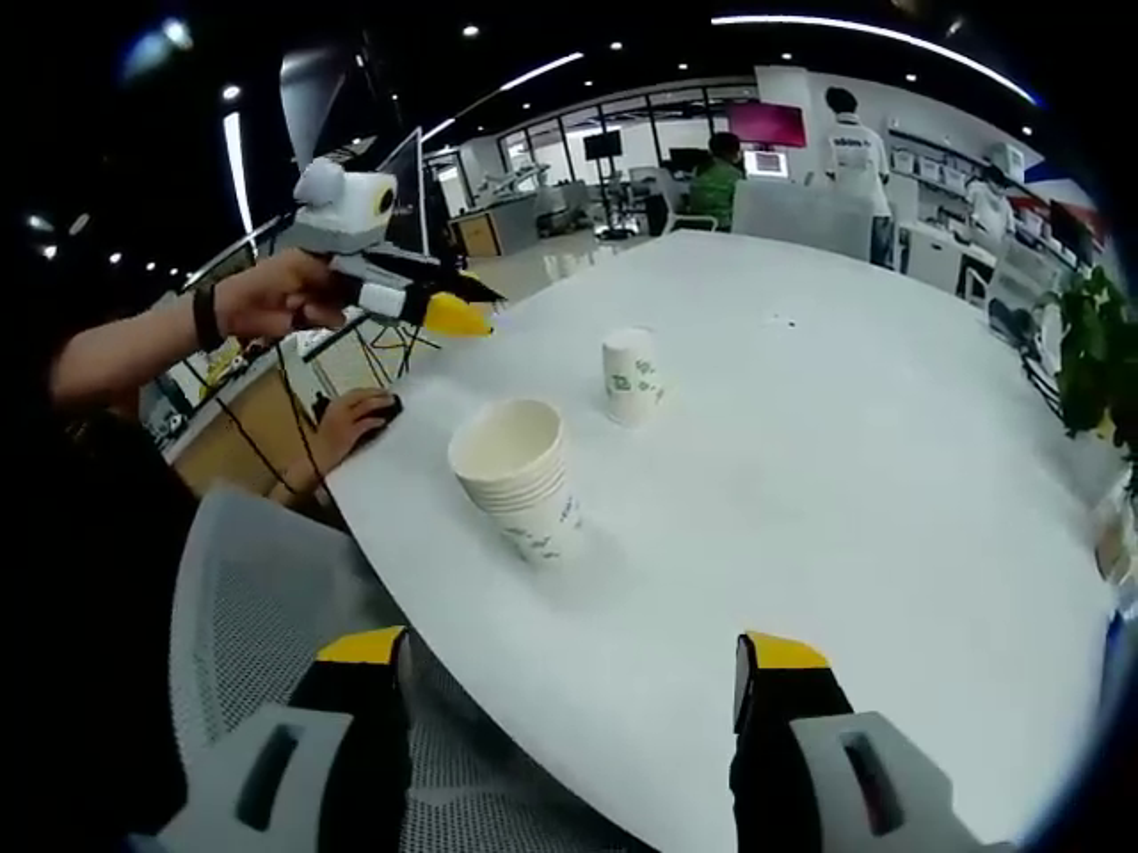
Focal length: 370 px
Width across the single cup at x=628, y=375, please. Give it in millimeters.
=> Approximately 54 mm.
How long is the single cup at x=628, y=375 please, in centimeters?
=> Approximately 9.6 cm.
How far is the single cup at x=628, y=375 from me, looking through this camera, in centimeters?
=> Approximately 34.4 cm.
